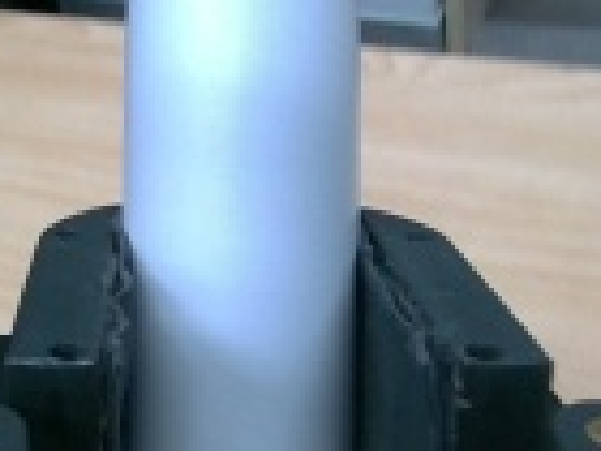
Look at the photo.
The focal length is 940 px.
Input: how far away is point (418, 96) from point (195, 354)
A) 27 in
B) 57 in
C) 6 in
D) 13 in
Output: D
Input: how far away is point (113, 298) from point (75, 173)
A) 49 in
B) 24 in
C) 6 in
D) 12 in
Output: D
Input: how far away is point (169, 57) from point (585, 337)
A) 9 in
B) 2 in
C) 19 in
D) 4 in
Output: A
